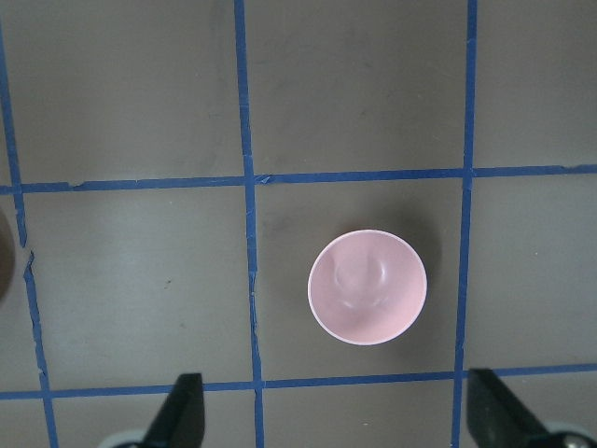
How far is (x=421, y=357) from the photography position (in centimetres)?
50.7

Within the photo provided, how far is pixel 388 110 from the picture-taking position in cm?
45.2

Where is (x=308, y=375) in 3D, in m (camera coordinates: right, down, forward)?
(0.010, 0.175, 0.505)

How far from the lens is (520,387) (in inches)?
20.40

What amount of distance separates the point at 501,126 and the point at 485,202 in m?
0.082

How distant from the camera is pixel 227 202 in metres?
0.463

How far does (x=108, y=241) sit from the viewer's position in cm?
46.6

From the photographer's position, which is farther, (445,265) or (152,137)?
(445,265)

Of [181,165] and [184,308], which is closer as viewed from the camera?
[181,165]

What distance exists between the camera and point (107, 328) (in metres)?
0.485

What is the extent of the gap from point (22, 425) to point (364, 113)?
0.528 m

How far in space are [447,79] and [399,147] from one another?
84mm

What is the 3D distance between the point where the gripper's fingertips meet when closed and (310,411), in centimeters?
38.9

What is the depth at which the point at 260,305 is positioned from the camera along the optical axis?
0.487 metres

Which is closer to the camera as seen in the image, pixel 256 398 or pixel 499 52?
pixel 499 52

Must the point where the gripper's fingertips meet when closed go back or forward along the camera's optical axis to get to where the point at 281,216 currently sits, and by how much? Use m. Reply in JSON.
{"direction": "forward", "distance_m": 0.308}

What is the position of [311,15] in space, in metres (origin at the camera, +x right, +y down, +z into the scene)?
(0.011, -0.210, 0.432)

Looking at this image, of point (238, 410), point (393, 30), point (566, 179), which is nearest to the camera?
point (393, 30)

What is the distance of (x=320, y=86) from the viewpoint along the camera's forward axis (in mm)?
445

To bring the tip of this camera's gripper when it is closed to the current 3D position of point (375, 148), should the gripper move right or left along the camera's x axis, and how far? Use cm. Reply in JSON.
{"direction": "right", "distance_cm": 6.8}

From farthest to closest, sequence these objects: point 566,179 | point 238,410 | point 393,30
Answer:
point 238,410, point 566,179, point 393,30

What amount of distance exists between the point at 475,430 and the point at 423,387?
40.5cm

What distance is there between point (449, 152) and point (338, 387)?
0.971ft

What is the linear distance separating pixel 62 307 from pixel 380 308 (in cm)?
35.0

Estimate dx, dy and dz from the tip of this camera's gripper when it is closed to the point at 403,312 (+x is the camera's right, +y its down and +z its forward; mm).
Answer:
(96, 32, 291)

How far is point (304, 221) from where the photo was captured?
471 mm

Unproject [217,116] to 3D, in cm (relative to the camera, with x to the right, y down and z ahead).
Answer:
(-8.4, -11.3, 44.6)
